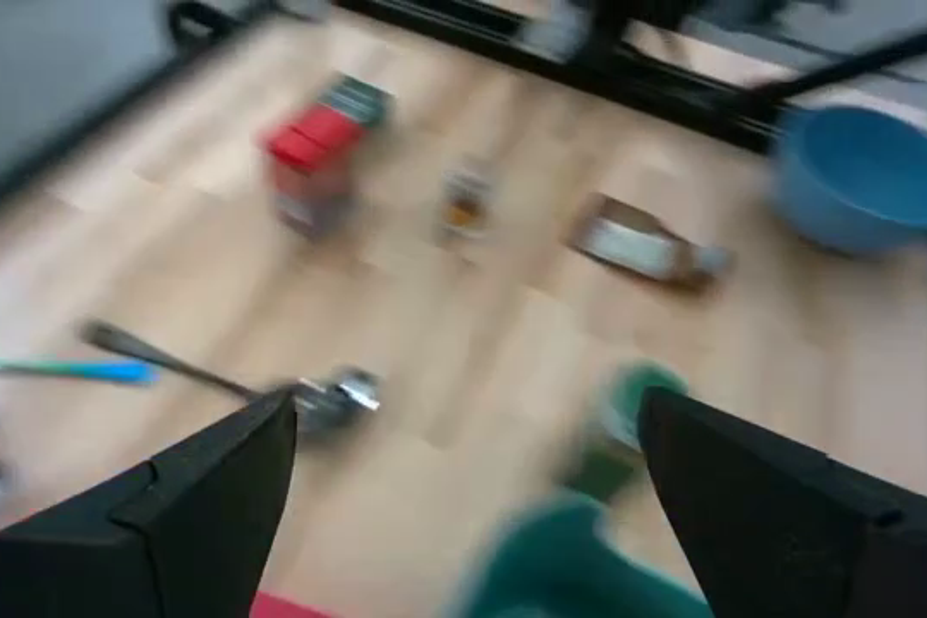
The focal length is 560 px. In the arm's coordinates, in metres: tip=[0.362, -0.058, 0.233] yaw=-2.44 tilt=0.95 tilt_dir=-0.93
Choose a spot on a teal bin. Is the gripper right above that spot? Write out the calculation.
Teal bin: pixel (557, 575)
Going straight down, the gripper lands at: (402, 595)
Error right in the picture ~ 0.080 m
Error up in the picture ~ 0.005 m
Picture right, in the arm's axes = (cos(yaw), sin(yaw)) = (cos(-2.44), sin(-2.44)) = (-0.764, -0.645)
Picture up, in the arm's axes = (-sin(yaw), cos(yaw)) = (0.645, -0.764)
Move = error right * picture right + error up * picture up = 0.080 * (-0.764, -0.645) + 0.005 * (0.645, -0.764) = (-0.058, -0.055) m
New position = tip + move = (0.362, -0.058) + (-0.058, -0.055) = (0.304, -0.113) m
Length of the move = sqrt((-0.058)**2 + (-0.055)**2) = 0.080 m
Lined up (within 0.02 m)? 0.080 >= 0.02, so no
